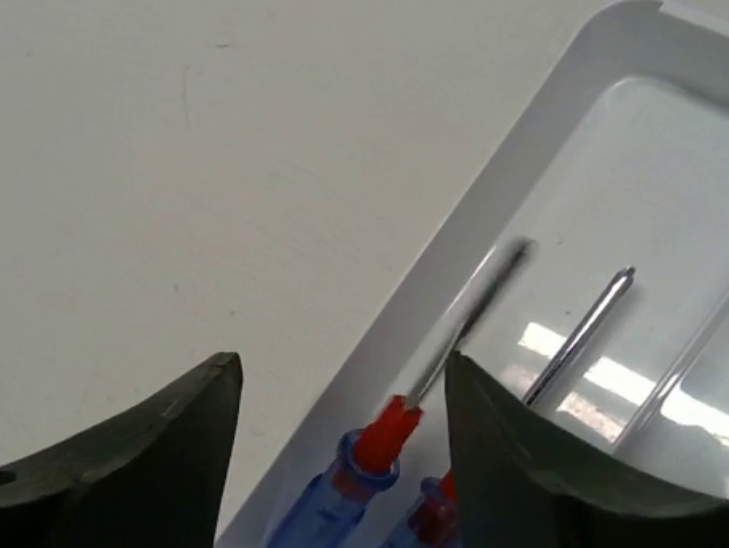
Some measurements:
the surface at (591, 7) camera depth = 24.4cm
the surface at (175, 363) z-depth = 28.6cm
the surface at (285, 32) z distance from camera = 31.3cm
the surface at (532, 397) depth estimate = 20.9cm
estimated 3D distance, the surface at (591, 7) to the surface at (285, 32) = 14.5cm
